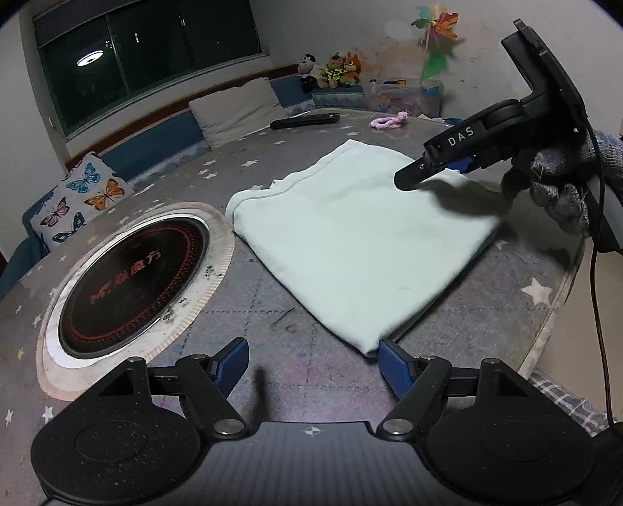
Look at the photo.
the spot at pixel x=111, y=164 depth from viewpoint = 1.412 m
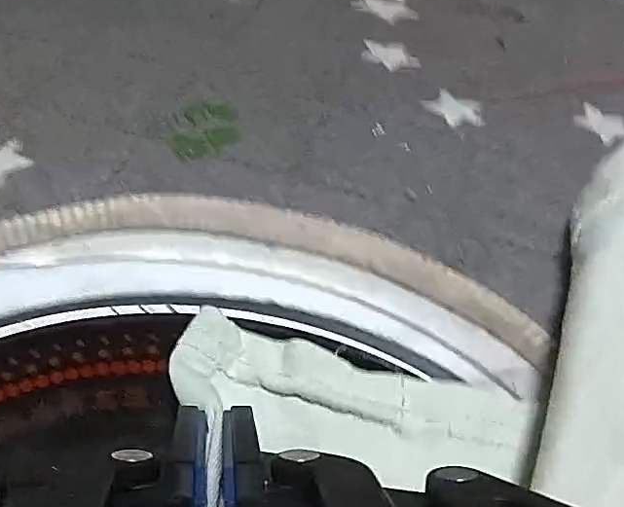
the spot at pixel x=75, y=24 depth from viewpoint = 0.314 m
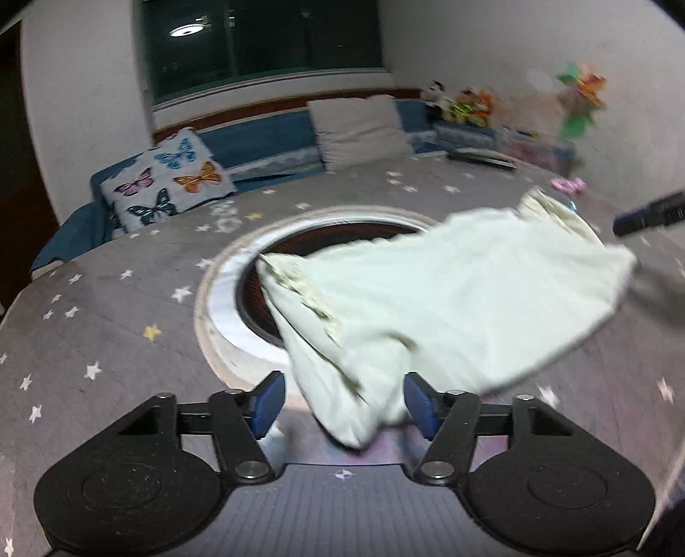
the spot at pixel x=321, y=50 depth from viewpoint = 2.157 m
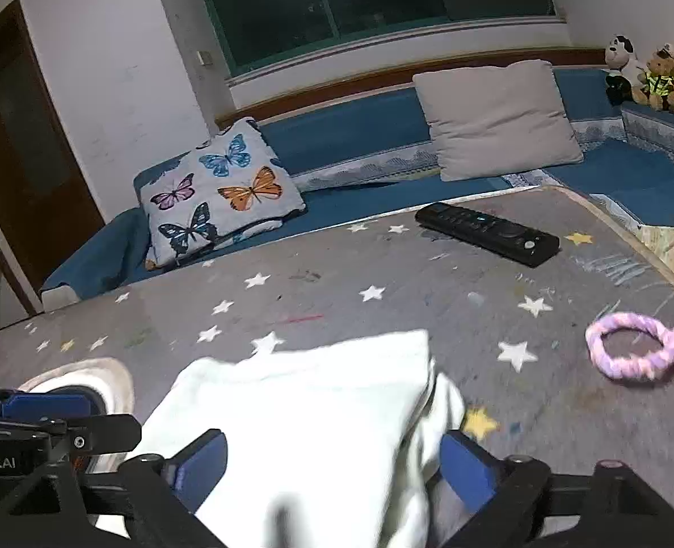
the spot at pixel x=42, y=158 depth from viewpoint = 2.156 m
